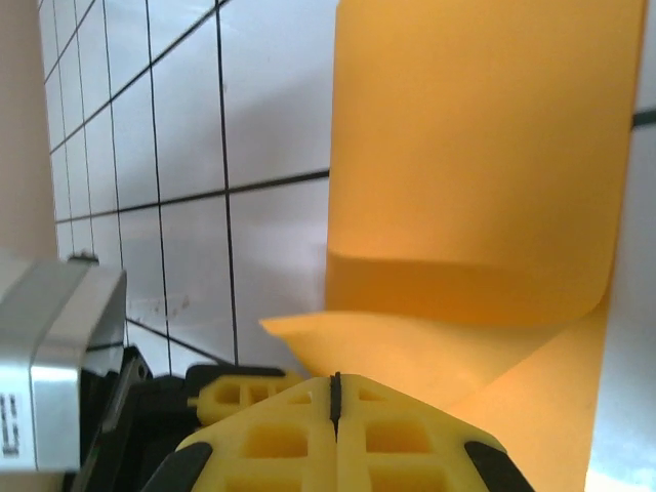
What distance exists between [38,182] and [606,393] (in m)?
0.75

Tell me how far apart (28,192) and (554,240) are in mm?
731

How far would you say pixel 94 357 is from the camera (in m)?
0.12

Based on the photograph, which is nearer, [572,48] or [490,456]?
[490,456]

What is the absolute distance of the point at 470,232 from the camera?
4.77 inches

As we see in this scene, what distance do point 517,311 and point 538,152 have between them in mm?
44

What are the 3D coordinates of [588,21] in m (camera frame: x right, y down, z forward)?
(0.062, -0.055, 0.096)

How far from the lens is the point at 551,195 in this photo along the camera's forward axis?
0.10 m

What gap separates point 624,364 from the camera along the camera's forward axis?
9.5 centimetres

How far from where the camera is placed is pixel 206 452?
6.1cm

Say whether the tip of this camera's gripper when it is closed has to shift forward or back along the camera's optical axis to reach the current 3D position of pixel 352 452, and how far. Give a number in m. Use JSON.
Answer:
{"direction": "back", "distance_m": 0.032}

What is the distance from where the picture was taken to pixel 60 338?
3.83 inches

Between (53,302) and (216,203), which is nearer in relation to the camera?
(53,302)

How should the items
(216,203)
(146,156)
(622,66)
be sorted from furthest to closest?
(146,156)
(216,203)
(622,66)

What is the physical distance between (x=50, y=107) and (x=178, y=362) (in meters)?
0.48

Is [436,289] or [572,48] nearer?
[572,48]

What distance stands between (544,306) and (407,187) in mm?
56

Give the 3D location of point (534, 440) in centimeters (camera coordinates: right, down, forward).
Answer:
(5.8, 5.3, 11.2)

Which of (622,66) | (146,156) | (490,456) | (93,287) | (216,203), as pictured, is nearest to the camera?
(490,456)

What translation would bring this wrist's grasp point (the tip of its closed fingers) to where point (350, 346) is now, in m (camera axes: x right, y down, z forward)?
(0.007, 0.004, 0.067)

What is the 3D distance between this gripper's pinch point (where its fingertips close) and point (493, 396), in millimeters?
55

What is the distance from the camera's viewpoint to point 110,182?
383 millimetres

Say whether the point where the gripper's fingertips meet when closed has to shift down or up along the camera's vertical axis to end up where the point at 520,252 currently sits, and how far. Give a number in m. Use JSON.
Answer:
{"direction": "up", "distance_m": 0.034}

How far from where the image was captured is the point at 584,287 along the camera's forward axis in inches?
3.94

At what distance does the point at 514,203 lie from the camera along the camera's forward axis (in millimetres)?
111

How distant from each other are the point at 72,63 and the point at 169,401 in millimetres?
473

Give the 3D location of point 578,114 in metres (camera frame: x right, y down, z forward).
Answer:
(0.062, -0.033, 0.098)
